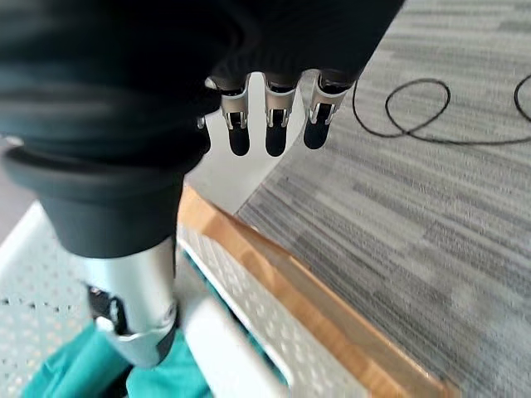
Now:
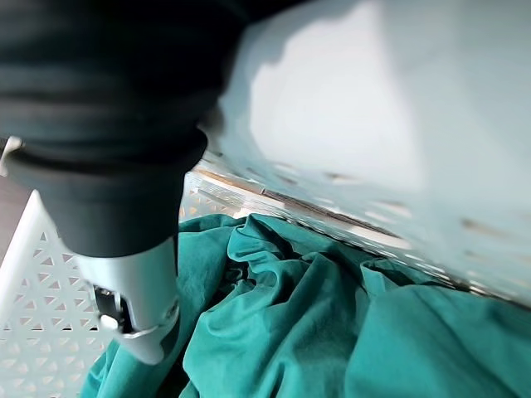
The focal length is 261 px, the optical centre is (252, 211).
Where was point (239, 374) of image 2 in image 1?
out of view
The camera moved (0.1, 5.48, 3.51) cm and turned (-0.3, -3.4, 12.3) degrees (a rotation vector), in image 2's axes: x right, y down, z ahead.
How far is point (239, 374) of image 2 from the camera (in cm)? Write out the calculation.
In image 1: out of view, so can't triangulate
Depth by eye ~ 11.4 cm
